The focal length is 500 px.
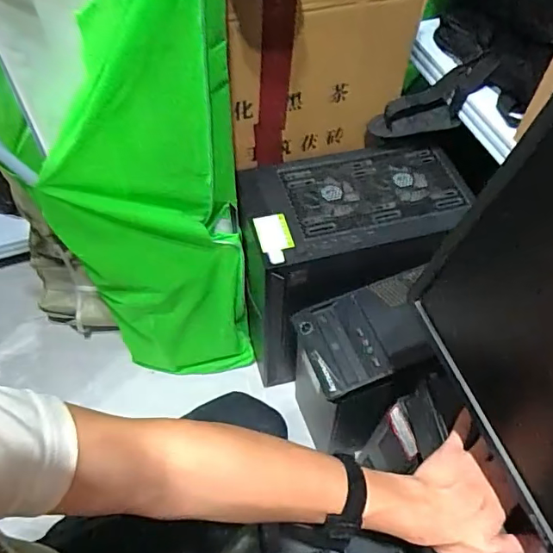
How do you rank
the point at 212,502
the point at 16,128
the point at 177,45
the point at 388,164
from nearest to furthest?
1. the point at 212,502
2. the point at 177,45
3. the point at 16,128
4. the point at 388,164

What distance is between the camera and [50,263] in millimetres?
1130

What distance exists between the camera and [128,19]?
58.4cm

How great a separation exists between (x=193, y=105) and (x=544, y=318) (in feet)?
1.762

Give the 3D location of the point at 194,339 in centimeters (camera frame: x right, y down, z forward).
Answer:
(-16.8, 13.0, 103.2)

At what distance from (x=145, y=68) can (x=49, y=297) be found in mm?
672

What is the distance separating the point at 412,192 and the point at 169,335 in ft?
1.774

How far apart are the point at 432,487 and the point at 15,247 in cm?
111.1

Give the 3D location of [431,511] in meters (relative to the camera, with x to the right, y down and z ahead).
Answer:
(0.152, 0.230, 0.485)

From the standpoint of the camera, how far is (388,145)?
2.902 ft

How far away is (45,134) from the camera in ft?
2.188

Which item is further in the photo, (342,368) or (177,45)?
(342,368)

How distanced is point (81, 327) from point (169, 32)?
2.551 ft

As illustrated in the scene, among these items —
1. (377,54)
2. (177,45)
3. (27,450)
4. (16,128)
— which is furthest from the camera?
(377,54)

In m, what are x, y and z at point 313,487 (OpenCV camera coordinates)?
(0.032, 0.184, 0.436)

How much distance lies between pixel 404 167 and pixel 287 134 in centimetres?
21.3

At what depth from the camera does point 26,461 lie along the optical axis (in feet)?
1.078

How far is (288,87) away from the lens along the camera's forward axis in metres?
0.767

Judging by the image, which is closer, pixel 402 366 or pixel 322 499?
pixel 322 499

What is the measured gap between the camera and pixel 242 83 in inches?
29.41

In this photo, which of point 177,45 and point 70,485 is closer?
point 70,485

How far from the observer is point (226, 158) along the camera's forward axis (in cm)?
77.4

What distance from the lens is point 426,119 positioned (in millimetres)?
860
